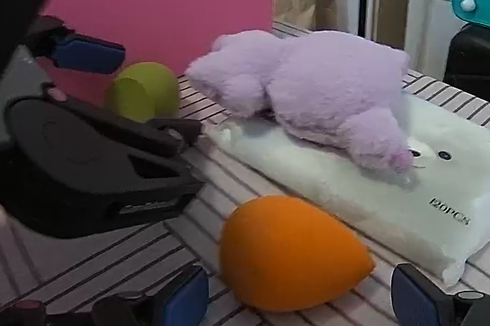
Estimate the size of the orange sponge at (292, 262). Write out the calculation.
True size ≈ 4.2 cm
Endpoints: (245, 203), (324, 302)
Apparent size = sqrt((324 - 245)^2 + (302 - 203)^2) = 127 px
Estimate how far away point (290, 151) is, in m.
0.21
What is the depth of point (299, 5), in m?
1.21
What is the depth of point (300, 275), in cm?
14.1
